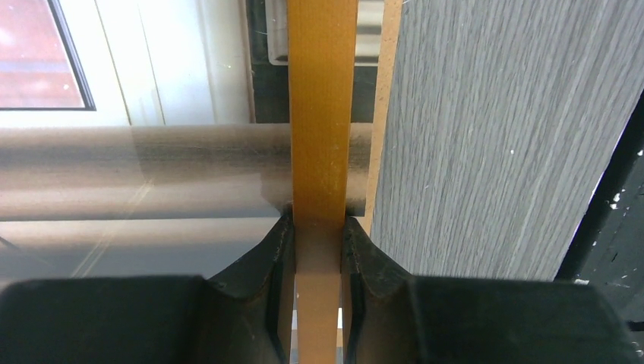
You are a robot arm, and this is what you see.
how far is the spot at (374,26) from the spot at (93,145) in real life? 4.6 inches.
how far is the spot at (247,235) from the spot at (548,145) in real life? 5.6 inches.
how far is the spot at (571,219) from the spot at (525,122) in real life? 2.6 inches.
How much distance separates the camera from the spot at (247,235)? 6.1 inches.
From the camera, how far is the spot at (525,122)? 5.4 inches.
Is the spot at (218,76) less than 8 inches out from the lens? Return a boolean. True
